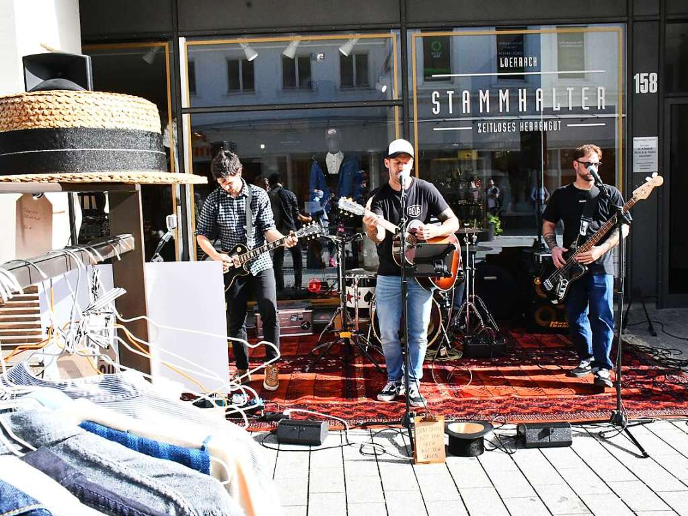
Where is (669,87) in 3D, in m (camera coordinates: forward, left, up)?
(7.38, -3.47, 1.82)

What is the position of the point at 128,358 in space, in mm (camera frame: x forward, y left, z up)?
(2225, 691, -324)

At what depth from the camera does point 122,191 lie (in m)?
2.12

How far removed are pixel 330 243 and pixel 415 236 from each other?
278 cm

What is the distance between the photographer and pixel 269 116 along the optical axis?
7.34 m

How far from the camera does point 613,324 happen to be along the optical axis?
5160mm

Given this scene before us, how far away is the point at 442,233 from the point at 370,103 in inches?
115

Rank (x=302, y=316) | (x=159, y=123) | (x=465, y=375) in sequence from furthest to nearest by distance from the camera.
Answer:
(x=302, y=316)
(x=465, y=375)
(x=159, y=123)

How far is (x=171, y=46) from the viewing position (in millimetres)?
7219

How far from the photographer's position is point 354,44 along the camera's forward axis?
7293mm

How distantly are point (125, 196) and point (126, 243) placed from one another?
176mm

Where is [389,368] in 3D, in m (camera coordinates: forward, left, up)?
(5.04, -0.33, -0.80)

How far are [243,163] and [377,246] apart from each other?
297 centimetres

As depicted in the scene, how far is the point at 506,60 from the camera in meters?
7.34

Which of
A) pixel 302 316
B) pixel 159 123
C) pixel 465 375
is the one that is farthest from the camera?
pixel 302 316

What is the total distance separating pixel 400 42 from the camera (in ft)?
23.8

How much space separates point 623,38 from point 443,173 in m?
2.36

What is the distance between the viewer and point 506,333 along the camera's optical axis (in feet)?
23.1

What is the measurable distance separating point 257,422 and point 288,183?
3405 mm

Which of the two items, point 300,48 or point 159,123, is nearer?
point 159,123

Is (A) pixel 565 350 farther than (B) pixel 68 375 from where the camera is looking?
Yes

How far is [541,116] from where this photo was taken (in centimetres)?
740

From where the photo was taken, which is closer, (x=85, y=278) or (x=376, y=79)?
(x=85, y=278)
